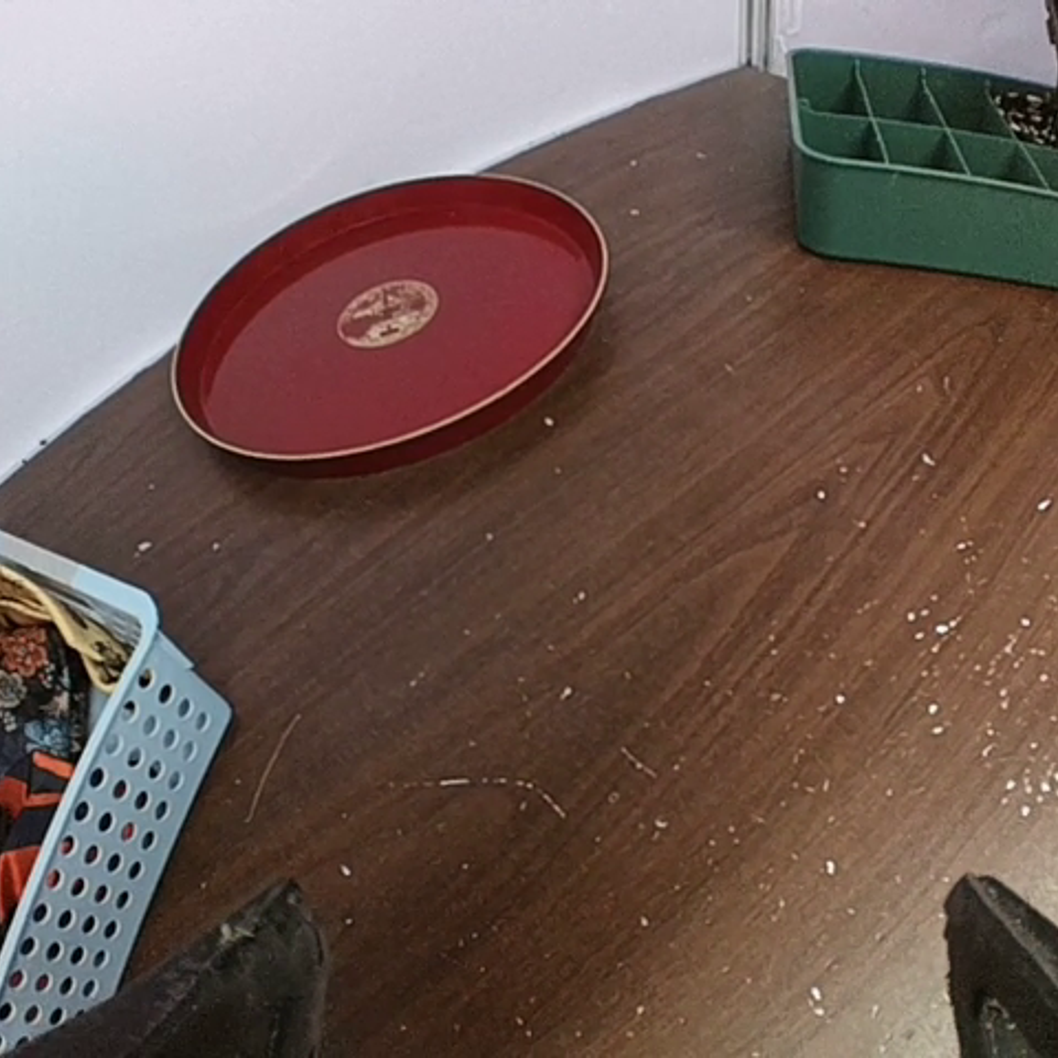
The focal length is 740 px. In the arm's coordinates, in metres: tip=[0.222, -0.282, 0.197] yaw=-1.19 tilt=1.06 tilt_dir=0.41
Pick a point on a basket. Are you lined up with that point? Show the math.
Basket: pixel (155, 732)
Spot straight below the gripper: (657, 984)
Offset right in the picture ~ -0.202 m
Offset up in the picture ~ 0.074 m
Picture right, in the arm's axes = (cos(yaw), sin(yaw)) = (cos(-1.19), sin(-1.19)) = (0.372, -0.928)
Picture up, in the arm's axes = (-sin(yaw), cos(yaw)) = (0.928, 0.372)
Move = offset right * picture right + offset up * picture up = -0.202 * (0.372, -0.928) + 0.074 * (0.928, 0.372) = (-0.006, 0.215) m
Goal = tip + move = (0.222, -0.282) + (-0.006, 0.215) = (0.216, -0.067) m
Distance to move = sqrt((-0.006)**2 + 0.215**2) = 0.215 m
Lined up (within 0.02 m)? 0.215 >= 0.02, so no
